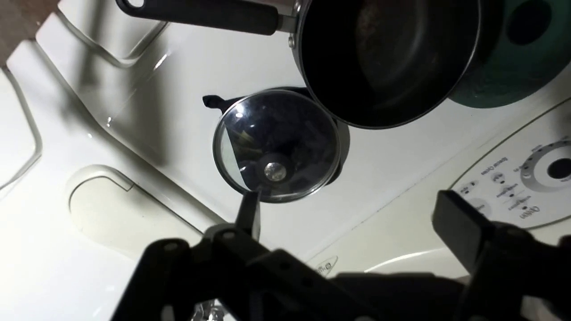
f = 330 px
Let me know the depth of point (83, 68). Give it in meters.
Roughly 0.451 m.

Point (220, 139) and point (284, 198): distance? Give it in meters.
Somewhere around 0.145 m.

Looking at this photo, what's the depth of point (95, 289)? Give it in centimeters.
Maybe 60.7 cm.

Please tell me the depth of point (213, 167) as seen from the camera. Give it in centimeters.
Estimated at 50.7 cm.

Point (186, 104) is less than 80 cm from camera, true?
yes

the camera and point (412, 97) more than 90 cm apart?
no

